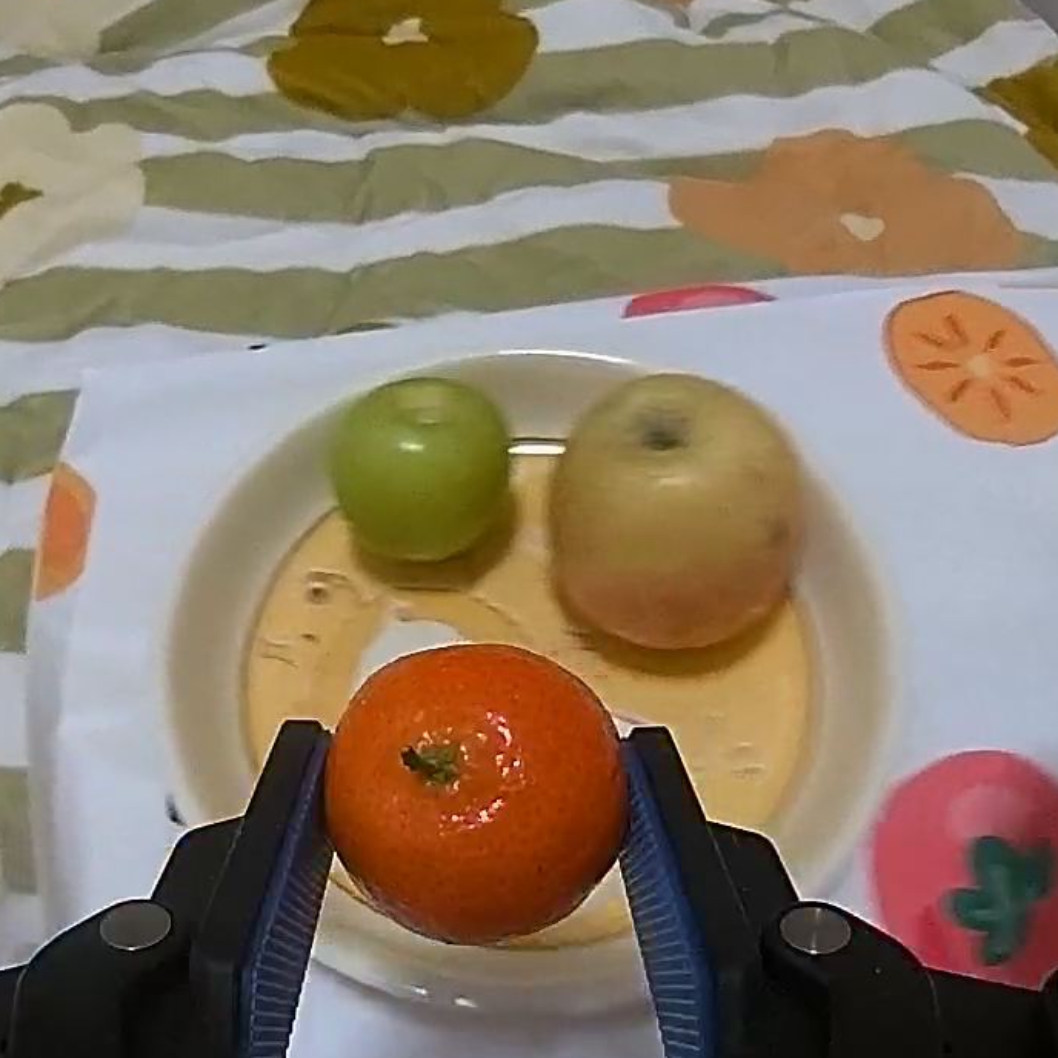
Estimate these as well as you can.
What's the camera depth reading for the green apple at (420, 452)? Measure in centimeters.
25.2

Estimate the distance between the camera and the cream plate at (283, 618). Measure in centimeters.
27.1

Between the green apple at (420, 452) and the cream plate at (283, 618), what's the distance? Measure in centimeters.
6.6

open gripper how much for the green apple at (420, 452)? Measure in centimeters.
4.9

